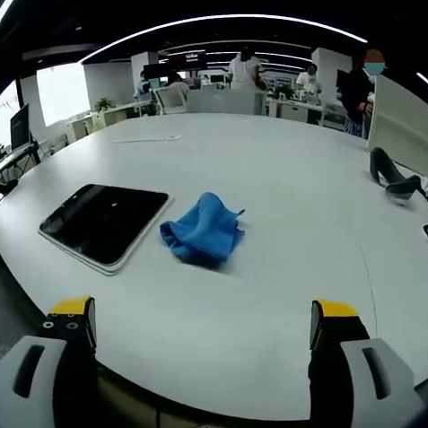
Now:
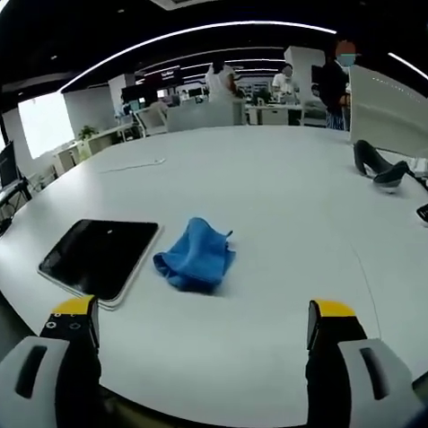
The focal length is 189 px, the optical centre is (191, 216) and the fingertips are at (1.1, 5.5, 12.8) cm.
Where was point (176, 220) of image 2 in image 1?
[187, 193]
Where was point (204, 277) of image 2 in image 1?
[210, 251]
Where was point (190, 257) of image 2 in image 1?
[199, 229]
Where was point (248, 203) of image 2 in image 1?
[261, 187]
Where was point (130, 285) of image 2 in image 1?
[133, 251]
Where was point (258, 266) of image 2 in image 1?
[266, 250]
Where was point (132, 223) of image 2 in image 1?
[141, 191]
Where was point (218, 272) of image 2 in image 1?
[226, 248]
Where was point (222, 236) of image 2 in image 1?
[232, 214]
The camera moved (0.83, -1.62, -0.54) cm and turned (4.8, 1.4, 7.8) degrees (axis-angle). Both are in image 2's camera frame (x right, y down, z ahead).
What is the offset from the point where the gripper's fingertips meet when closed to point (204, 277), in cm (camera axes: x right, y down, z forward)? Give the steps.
In image 1: (210, 251)
Lens distortion: too large to triangulate
Depth by eye ≈ 19.1 cm
Right of the camera ≈ 1.3 cm
Down from the camera ≈ 6.4 cm
Offset = (right, down, depth) - fingertips = (1.3, 6.4, 19.1) - (1.1, 5.5, 12.8) = (0.2, 0.9, 6.3) cm
Is that point where the fingertips would close? no
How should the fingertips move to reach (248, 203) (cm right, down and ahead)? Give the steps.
In image 1: (261, 187)
Lens distortion: small
Corrected for the turn = (261, 187) rotated by (-4.8, -1.4, -7.8) degrees = (252, 194)
Parallax in y = 194 - 203 = -9 px, too small to triangulate
Depth by eye ≈ 33.3 cm
Right of the camera ≈ 10.3 cm
Down from the camera ≈ -2.4 cm
Offset = (right, down, depth) - fingertips = (10.3, -2.4, 33.3) - (1.1, 5.5, 12.8) = (9.2, -7.9, 20.5) cm
Is that point where the fingertips would close? no
